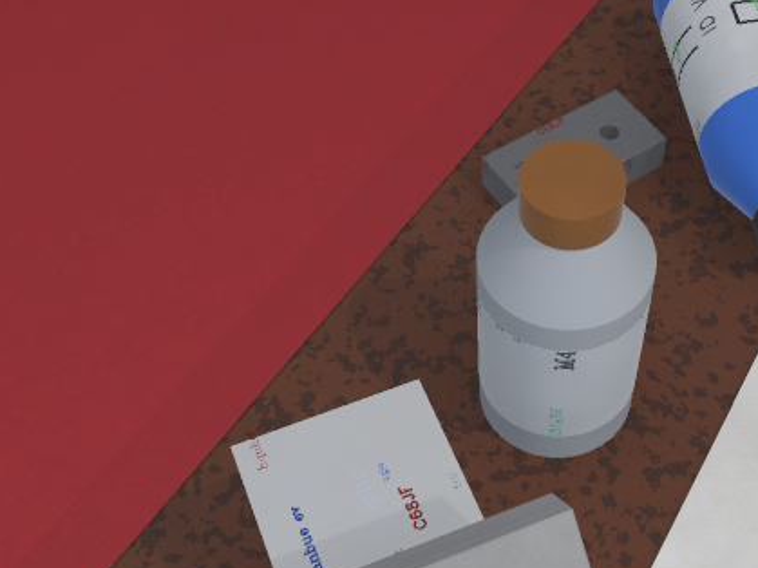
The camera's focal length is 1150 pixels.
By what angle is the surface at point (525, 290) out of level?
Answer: Roughly 57 degrees.
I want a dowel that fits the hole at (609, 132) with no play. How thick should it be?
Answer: Roughly 8 millimeters.
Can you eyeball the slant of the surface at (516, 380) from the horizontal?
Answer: Roughly 90 degrees.
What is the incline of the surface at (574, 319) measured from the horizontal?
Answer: Roughly 58 degrees.
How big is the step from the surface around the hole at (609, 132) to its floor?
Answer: Roughly 7 millimeters.
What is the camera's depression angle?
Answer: Roughly 53 degrees.
